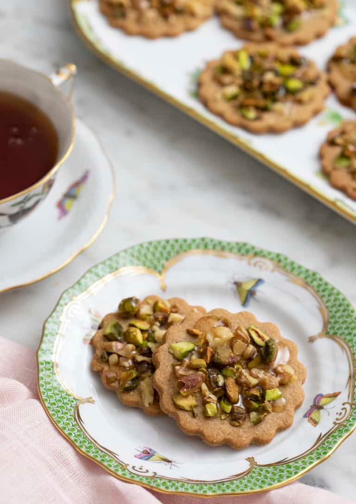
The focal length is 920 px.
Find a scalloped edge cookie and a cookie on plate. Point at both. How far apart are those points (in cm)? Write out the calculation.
Scalloped edge cookie: pixel (213, 424), depth ≈ 38.6 cm
Cookie on plate: pixel (229, 378), depth ≈ 39.2 cm
Gap across the image ≈ 1.9 cm
Depth gap = 39.2 - 38.6 = 0.6 cm
Distance = √(gap across the image² + depth gap²) = √(1.9² + 0.6²) = 2.0 cm
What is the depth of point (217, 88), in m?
0.52
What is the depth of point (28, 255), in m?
0.45
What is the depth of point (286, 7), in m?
0.57
